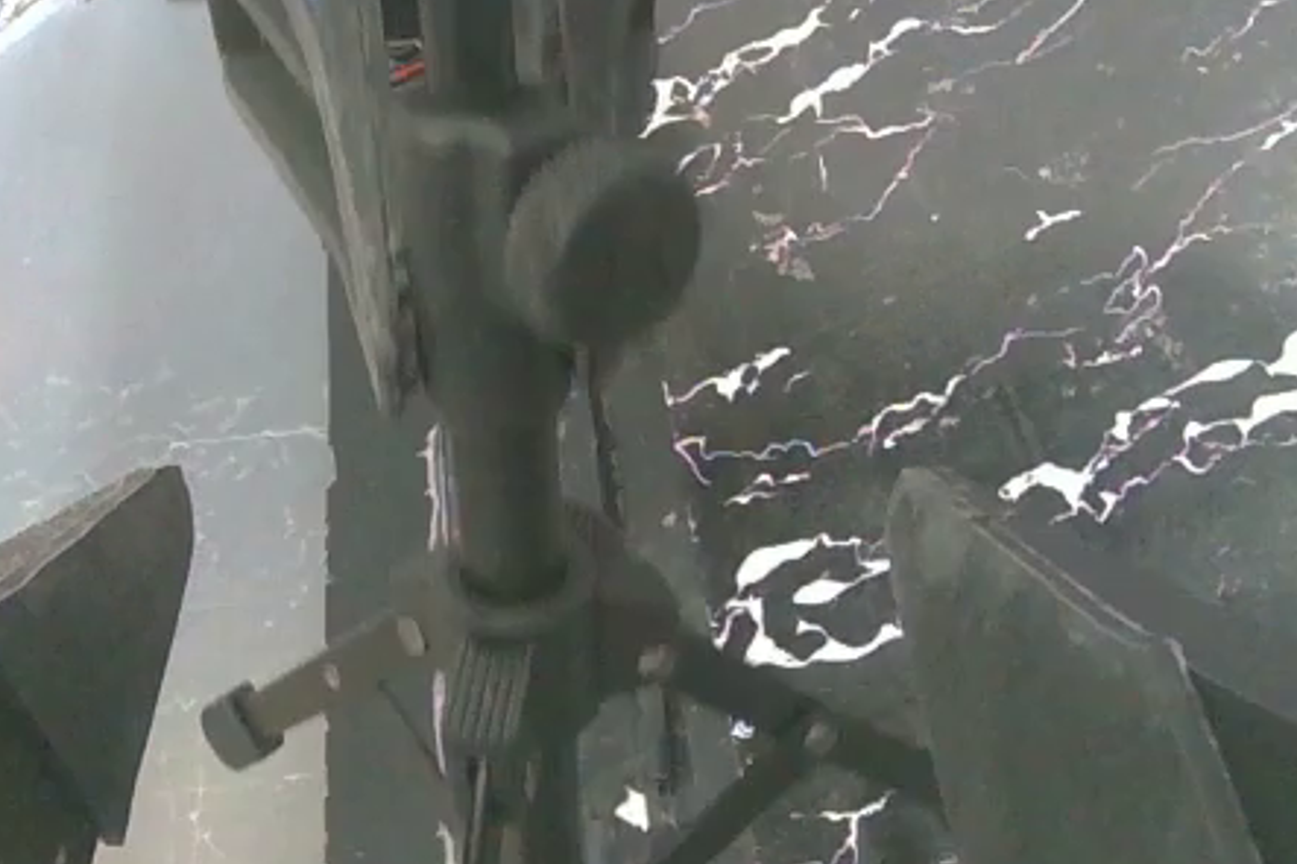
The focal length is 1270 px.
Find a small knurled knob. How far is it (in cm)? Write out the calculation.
Position in the image: (601, 250)
Opposite edges: (584, 345), (621, 140)
Span in the image = sqrt((621 - 584)**2 + (345 - 140)**2) = 208 px
Real span ~ 2.2 cm
Depth = focal length * real span / span in the image = 1270 * 2.2 / 208 = 13.4 cm
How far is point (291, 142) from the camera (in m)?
0.185
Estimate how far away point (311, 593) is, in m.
0.476
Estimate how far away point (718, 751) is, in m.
0.355
